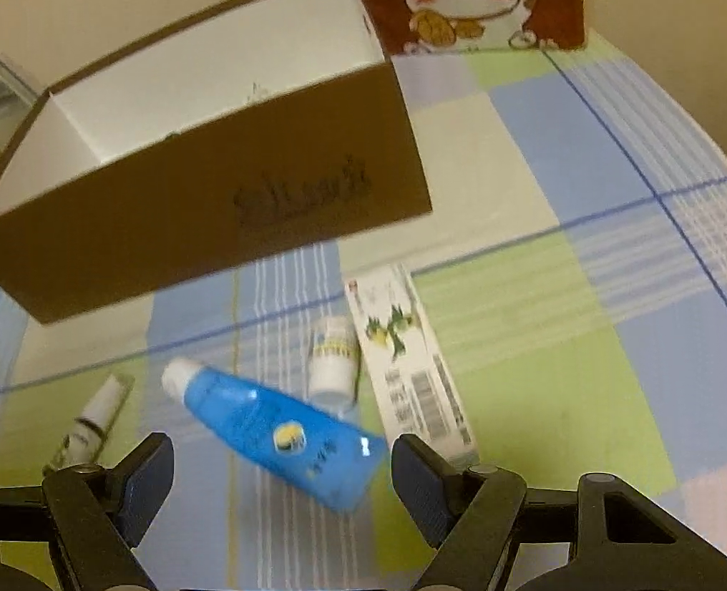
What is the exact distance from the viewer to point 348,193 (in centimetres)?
34.1

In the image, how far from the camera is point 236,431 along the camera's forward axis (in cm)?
27.9

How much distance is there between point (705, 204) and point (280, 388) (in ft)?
0.998

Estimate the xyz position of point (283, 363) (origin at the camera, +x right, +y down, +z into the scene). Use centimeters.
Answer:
(-4.8, 4.1, 32.0)

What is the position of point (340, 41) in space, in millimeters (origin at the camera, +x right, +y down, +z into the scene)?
(-16, -253, 491)

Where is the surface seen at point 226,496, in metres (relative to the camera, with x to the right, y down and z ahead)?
(-0.072, 0.110, 0.270)

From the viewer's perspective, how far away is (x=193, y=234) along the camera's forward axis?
0.349 meters

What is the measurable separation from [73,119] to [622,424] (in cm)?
58.0

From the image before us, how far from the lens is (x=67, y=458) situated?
0.286 meters

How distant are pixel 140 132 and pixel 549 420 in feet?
1.653

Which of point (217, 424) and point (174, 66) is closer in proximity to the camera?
point (217, 424)

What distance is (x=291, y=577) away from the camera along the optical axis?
232 mm

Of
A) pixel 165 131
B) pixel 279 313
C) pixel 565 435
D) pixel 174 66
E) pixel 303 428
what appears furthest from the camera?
pixel 165 131

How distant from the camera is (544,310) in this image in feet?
0.962

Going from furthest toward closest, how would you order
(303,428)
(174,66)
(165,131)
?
(165,131)
(174,66)
(303,428)

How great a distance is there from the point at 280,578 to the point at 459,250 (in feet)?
0.719

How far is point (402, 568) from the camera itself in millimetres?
224

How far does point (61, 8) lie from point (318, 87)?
0.524 metres

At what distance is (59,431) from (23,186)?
240mm

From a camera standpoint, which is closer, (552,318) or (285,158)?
(552,318)

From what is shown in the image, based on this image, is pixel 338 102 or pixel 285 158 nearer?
pixel 338 102

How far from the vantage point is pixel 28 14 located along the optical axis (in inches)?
21.10

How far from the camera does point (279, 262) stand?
1.225 ft
